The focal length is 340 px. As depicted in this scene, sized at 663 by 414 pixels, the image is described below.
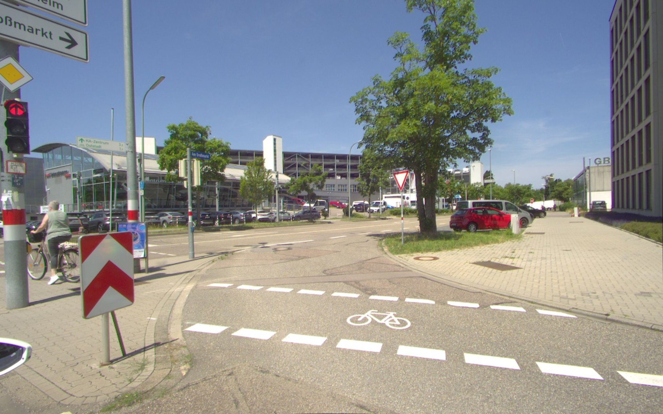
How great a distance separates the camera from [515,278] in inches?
297

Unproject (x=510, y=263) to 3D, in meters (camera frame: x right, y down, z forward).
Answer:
(4.86, 1.31, 9.25)

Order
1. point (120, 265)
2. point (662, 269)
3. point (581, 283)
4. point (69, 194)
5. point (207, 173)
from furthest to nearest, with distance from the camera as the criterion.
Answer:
point (69, 194) → point (207, 173) → point (662, 269) → point (581, 283) → point (120, 265)

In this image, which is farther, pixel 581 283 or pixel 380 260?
pixel 380 260

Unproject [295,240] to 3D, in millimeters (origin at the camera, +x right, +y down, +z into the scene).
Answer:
(-1909, 1371, 17532)

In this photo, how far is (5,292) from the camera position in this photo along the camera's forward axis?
21.3ft

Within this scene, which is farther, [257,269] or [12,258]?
[12,258]

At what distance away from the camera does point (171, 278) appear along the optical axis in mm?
7947

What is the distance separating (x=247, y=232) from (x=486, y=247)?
15659 mm

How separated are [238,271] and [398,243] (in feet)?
22.8

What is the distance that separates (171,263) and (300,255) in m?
4.08

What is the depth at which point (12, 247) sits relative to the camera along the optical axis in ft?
50.6

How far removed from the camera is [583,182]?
65.7 metres

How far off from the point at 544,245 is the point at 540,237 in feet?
11.5

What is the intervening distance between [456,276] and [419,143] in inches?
372

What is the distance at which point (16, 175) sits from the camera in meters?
59.6

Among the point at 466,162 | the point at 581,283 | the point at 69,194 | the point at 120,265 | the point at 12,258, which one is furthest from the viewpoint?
the point at 69,194

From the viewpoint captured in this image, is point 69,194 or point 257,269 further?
point 69,194

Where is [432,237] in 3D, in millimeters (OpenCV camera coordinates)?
(4337, 1017, 14615)

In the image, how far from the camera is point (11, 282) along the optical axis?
24.5 feet

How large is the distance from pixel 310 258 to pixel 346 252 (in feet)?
6.73

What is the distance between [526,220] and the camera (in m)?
22.8

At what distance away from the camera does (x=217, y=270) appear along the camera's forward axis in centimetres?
891
